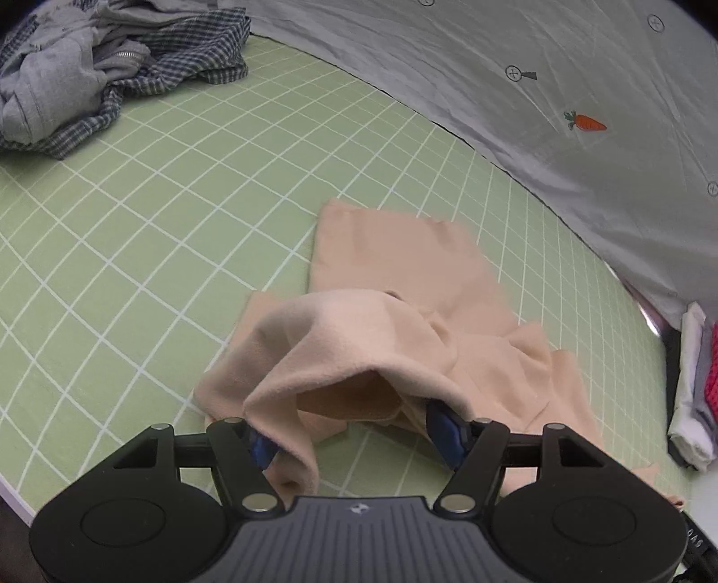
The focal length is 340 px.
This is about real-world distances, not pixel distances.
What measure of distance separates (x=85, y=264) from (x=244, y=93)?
285 mm

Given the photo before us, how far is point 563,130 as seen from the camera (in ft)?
1.306

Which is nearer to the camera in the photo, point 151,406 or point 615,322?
point 151,406

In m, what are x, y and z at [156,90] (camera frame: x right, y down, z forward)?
(-0.231, -0.273, 0.259)

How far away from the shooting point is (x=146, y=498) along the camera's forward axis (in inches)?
2.12

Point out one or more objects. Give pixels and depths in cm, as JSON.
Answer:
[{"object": "bench", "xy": [157, 215], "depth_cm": 22.3}, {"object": "garment", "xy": [404, 277], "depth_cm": 29.2}, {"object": "back sheet", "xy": [538, 89], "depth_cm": 36.7}]

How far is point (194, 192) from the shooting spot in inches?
9.62

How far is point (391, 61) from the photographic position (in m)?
0.432

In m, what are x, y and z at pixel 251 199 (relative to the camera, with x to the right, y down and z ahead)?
(-0.092, -0.110, 0.263)

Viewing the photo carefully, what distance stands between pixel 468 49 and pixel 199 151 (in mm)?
439

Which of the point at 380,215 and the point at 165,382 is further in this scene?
the point at 380,215

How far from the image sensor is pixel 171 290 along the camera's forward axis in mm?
207

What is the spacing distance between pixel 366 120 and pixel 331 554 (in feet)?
1.509

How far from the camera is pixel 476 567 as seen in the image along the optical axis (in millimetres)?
42

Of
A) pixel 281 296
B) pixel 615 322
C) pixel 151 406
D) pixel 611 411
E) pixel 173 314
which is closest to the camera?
pixel 151 406

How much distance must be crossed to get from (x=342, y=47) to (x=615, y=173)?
51.7 cm

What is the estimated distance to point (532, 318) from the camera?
34.7 centimetres

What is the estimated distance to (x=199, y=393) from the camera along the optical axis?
18.2cm
